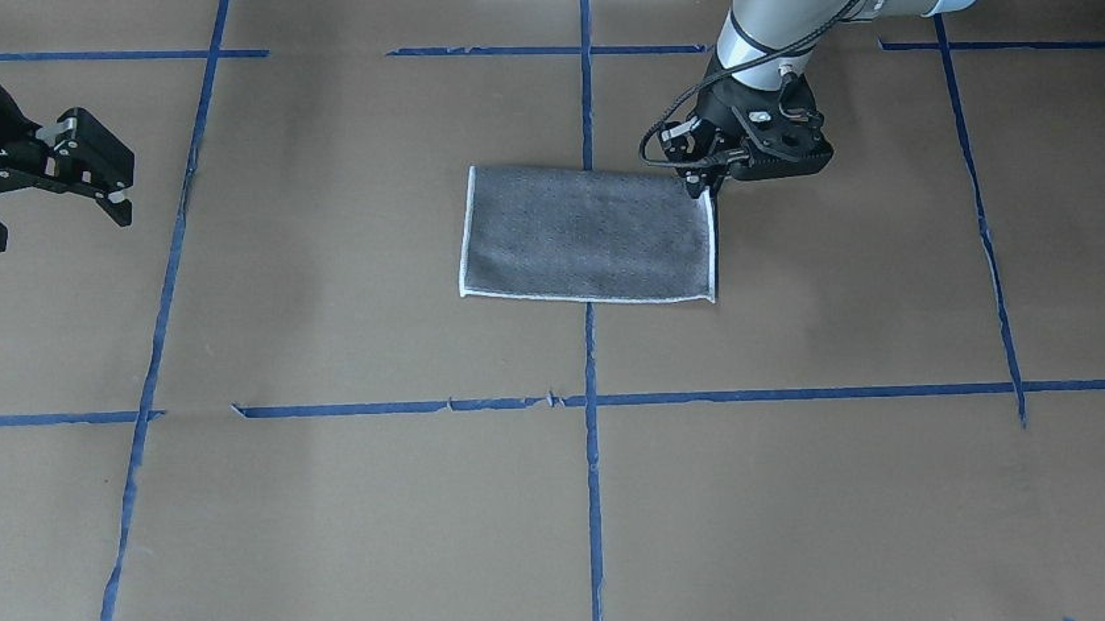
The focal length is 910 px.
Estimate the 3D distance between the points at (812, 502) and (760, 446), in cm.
6.7
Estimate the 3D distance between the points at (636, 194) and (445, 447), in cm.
30.8
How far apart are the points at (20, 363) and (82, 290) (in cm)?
8.1
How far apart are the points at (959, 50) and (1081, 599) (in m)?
0.58
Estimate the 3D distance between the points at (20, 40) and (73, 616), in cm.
61.2
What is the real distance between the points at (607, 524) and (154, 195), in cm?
55.4
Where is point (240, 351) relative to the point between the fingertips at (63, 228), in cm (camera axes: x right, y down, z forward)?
5.4, 10.1, 16.7
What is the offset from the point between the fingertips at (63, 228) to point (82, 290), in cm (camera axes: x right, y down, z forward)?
-10.1, 4.5, 18.3
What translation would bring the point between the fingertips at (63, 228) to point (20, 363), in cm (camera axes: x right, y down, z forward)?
-13.9, 11.1, 15.4
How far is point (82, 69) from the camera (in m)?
0.96
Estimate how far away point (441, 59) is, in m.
0.98
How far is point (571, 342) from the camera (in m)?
0.85
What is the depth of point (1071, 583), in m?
0.78
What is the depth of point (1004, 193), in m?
0.95
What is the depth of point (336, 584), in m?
0.76
